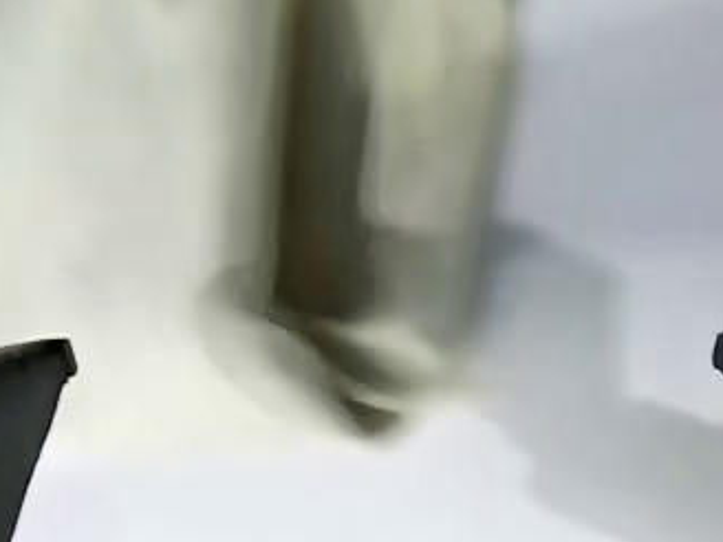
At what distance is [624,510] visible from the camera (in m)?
0.106

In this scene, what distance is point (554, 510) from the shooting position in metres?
0.115

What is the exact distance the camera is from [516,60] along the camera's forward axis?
0.415ft

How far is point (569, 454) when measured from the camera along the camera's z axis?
114 millimetres

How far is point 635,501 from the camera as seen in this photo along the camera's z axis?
0.346ft

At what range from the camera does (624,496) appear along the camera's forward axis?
0.107 meters

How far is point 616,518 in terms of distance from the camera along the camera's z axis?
0.107 metres

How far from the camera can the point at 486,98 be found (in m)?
0.129

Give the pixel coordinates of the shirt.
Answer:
(137,115)

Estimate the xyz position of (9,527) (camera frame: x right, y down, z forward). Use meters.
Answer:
(-0.045, 0.034, 0.090)
